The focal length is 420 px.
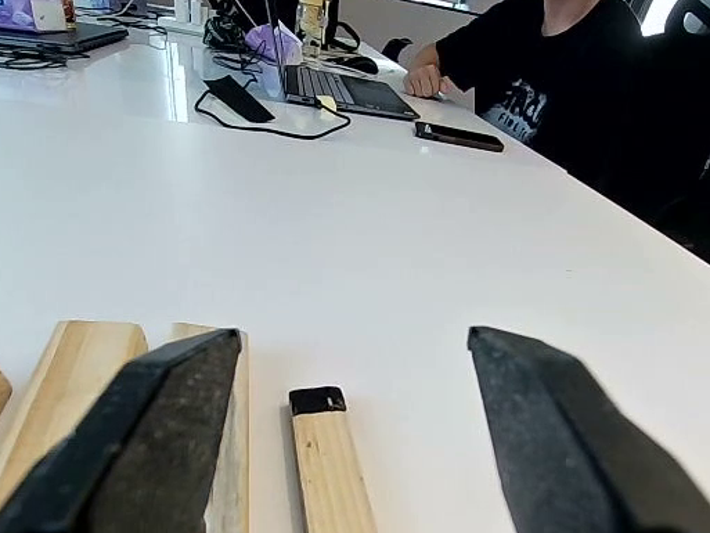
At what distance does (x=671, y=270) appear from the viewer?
399mm

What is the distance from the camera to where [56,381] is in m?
0.153

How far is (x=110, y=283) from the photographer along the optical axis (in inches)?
9.86

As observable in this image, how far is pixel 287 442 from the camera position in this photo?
0.570 feet

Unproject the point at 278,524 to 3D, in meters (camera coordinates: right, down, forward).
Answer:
(-0.028, 0.093, 0.144)

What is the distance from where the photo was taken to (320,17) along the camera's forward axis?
3.687 ft

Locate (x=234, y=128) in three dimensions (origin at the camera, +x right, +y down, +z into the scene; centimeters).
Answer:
(-14.5, -16.6, 54.0)

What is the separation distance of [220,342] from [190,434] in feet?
0.071

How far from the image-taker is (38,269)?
25.2cm

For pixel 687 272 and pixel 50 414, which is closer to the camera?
pixel 50 414

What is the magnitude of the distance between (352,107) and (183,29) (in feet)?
2.115

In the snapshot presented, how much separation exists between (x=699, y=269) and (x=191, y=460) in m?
0.509

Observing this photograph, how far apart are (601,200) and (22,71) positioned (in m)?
0.796

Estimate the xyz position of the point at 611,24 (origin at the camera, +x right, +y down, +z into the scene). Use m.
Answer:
(0.523, -0.490, 0.897)

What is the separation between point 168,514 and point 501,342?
0.222 ft

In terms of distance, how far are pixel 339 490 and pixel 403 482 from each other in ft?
0.115

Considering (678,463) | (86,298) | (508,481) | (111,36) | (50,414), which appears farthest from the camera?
(111,36)

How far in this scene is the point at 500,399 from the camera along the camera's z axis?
0.265ft

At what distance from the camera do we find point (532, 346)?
0.078m

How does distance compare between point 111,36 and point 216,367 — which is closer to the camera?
point 216,367

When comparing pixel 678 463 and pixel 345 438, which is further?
pixel 345 438

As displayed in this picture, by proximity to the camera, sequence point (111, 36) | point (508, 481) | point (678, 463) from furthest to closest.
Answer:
1. point (111, 36)
2. point (508, 481)
3. point (678, 463)

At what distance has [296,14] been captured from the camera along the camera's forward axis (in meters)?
1.148
